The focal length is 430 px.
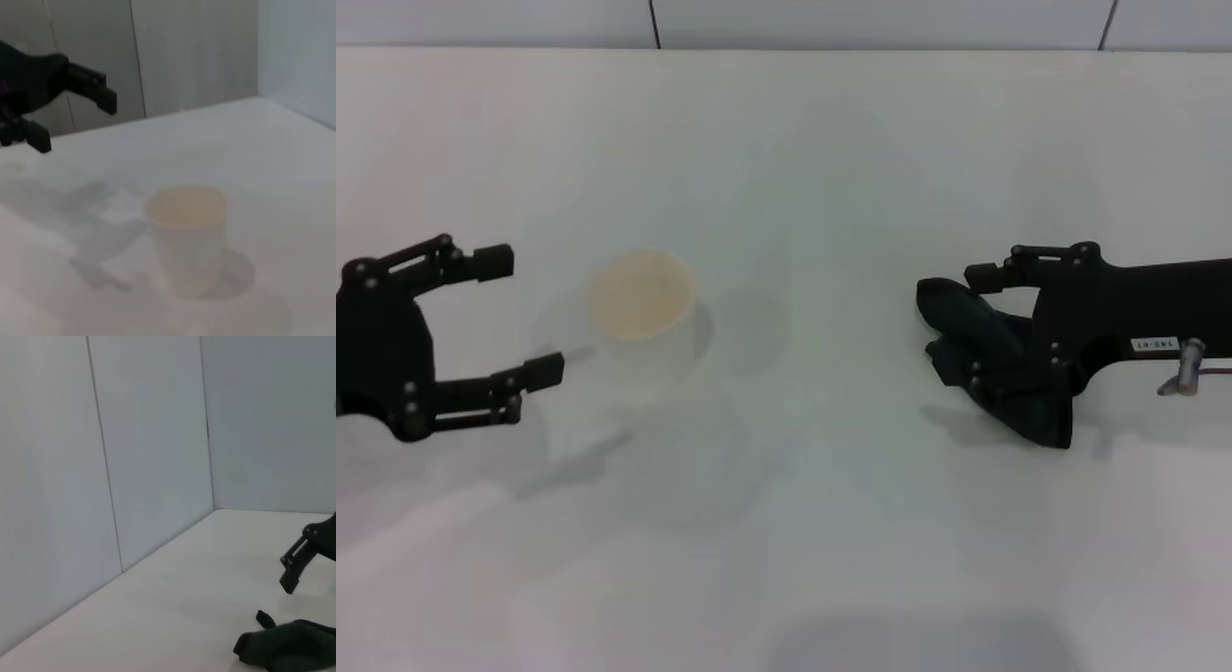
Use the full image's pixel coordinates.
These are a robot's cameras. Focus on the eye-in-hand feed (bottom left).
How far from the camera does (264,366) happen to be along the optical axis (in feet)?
2.90

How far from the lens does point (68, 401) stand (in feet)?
1.98

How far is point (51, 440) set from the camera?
581mm

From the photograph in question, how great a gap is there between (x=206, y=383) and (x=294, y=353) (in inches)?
7.74

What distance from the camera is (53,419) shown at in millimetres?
582

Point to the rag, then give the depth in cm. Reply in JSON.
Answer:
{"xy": [300, 647], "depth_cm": 44.2}

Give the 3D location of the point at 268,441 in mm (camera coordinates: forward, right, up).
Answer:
(931, 221, 136)

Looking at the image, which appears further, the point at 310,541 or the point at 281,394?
the point at 281,394

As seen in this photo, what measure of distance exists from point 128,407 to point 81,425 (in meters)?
0.12

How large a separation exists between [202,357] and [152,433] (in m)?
0.26

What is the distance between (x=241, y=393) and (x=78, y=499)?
474 millimetres

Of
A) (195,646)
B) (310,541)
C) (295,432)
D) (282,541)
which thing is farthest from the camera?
(295,432)

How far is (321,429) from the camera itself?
87.4 centimetres

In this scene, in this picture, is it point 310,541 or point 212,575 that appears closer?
point 310,541

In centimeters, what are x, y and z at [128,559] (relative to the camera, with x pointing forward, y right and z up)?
(74.9, -6.9, -9.7)

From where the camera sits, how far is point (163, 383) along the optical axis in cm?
80.6

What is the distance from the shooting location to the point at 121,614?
1.969 feet

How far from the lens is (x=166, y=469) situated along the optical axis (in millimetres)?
836
